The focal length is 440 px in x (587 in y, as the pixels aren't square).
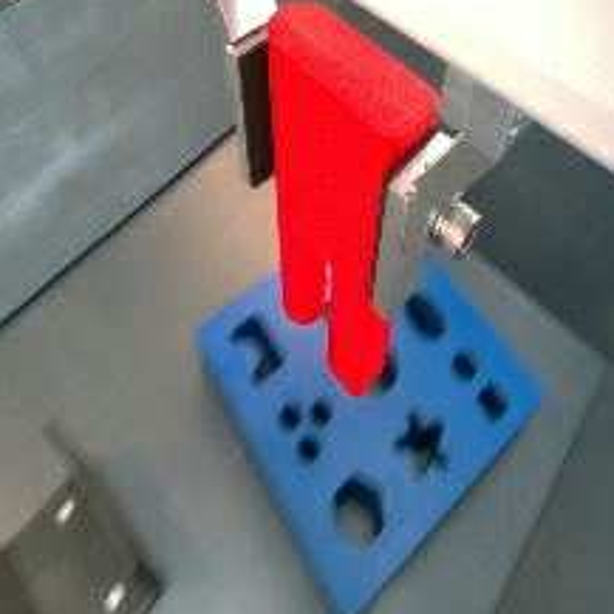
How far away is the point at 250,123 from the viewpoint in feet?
0.458

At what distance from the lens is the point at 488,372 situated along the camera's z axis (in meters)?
0.397

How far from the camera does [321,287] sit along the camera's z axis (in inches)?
7.30

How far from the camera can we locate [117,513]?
0.374 metres

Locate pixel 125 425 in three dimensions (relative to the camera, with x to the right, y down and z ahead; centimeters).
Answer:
(-17.6, 8.7, 42.7)

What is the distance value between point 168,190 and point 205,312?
0.152 meters

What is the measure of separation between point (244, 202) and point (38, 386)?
0.895ft

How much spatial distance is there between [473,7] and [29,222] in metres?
0.530

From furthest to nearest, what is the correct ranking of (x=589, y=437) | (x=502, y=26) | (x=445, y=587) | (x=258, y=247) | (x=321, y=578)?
1. (x=258, y=247)
2. (x=589, y=437)
3. (x=445, y=587)
4. (x=321, y=578)
5. (x=502, y=26)

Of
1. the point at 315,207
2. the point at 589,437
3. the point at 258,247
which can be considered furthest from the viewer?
the point at 258,247

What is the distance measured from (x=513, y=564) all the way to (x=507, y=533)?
0.063 ft

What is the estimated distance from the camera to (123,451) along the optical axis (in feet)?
1.369

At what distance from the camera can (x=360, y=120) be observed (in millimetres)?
107

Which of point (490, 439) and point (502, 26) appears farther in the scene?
point (490, 439)

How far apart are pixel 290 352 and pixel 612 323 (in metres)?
0.322

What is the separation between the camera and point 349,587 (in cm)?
32.4

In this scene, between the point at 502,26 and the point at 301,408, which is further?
the point at 301,408

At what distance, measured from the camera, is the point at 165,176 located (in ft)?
1.827

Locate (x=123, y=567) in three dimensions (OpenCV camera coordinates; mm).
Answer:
(-154, 164, 368)

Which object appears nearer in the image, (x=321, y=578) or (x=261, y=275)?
(x=321, y=578)

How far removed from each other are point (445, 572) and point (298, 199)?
32.3 centimetres

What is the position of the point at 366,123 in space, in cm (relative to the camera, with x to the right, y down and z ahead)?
(1.4, -3.3, 10.6)

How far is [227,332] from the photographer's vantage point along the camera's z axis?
0.413m
